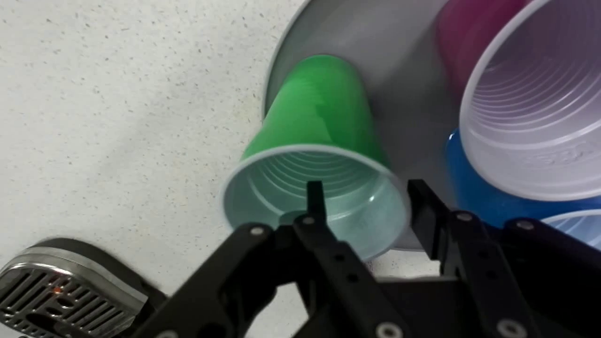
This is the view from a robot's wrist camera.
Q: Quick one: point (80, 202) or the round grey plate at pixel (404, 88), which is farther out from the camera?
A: Point (80, 202)
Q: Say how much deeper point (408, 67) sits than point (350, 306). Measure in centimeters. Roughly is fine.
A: ~16 cm
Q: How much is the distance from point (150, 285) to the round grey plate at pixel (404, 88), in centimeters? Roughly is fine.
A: ~39 cm
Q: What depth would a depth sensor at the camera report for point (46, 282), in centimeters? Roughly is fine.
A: ~37 cm
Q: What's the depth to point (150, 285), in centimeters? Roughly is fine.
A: ~43 cm
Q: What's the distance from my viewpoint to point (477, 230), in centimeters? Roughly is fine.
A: ~11 cm
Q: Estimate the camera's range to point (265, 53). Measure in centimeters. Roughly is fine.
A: ~25 cm
